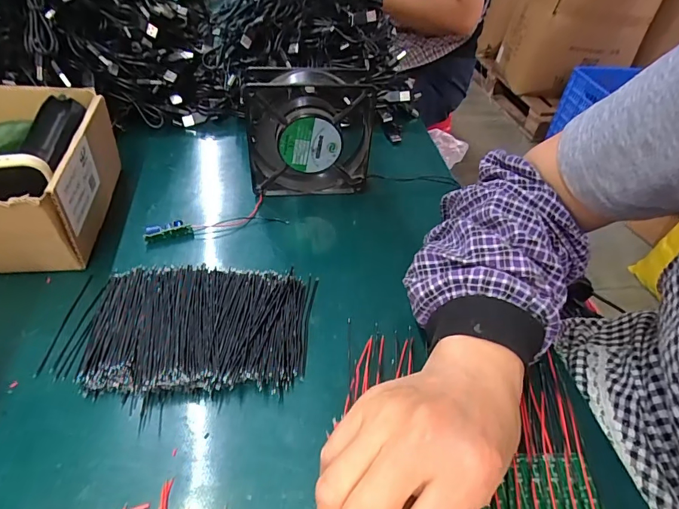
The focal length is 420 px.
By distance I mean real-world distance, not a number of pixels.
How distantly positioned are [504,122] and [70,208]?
2.15 metres

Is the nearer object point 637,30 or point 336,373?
point 336,373

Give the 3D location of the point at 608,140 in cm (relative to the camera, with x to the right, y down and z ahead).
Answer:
(18.2, -7.8, 28.2)

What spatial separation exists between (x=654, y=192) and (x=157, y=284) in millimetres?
357

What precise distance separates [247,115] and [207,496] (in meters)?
0.30

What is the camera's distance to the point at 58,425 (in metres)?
0.27

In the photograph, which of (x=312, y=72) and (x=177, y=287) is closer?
(x=177, y=287)

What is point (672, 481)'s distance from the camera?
275mm

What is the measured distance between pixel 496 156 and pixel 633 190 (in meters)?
0.12

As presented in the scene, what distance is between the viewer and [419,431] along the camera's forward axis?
18.5 cm

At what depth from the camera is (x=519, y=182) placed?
13.38 inches

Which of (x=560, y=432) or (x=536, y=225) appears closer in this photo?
(x=560, y=432)

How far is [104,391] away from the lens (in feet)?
0.91

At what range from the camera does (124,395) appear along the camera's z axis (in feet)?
0.92

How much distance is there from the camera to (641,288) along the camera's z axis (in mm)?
1315

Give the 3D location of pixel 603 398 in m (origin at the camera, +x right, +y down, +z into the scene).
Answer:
(0.214, 0.117, 0.336)

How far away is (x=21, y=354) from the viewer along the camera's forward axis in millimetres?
297

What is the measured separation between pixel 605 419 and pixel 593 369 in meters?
0.05

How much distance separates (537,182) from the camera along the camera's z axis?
332mm

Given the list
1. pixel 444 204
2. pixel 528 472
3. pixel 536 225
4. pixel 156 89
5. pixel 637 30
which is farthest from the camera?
pixel 637 30

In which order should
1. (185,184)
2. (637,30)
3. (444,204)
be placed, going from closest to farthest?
(444,204), (185,184), (637,30)

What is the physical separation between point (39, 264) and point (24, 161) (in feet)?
0.30

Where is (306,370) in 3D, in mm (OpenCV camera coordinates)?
(-24, 84, 302)
